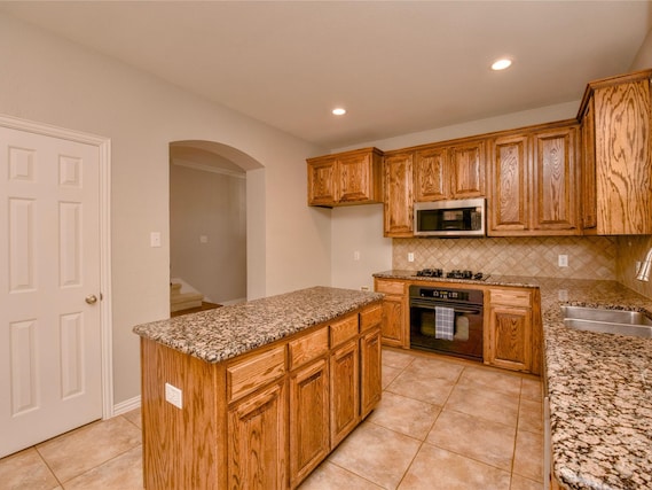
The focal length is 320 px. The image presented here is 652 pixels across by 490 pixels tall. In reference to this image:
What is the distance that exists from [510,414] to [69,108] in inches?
153

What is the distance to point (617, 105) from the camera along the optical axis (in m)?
2.15

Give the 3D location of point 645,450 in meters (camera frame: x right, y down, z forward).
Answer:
(0.64, 0.41, 0.65)

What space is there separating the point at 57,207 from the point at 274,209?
7.03 feet

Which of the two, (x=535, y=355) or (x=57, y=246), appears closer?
(x=57, y=246)

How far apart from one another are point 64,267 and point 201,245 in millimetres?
4103

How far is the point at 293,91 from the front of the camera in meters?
2.97

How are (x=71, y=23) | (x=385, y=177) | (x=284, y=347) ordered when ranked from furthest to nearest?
1. (x=385, y=177)
2. (x=71, y=23)
3. (x=284, y=347)

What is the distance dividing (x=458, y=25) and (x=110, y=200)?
2.75 meters

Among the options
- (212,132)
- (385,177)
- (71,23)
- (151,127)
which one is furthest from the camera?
(385,177)

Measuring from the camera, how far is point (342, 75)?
2.69 metres

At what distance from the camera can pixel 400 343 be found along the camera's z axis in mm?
3676

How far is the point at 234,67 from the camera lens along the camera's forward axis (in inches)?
100

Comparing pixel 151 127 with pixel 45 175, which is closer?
pixel 45 175

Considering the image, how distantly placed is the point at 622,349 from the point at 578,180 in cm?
233

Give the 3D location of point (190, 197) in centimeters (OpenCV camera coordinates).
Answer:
(-259, -90, 597)

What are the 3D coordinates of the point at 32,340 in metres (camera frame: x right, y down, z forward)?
(-1.91, 0.62, 2.02)

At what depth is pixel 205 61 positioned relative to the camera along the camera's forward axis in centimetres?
246

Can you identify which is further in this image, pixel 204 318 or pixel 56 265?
pixel 56 265

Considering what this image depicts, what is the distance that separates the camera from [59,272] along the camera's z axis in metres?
2.14

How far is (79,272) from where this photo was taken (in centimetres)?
223

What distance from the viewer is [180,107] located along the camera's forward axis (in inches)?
112

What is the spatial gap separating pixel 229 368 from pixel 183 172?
544 centimetres
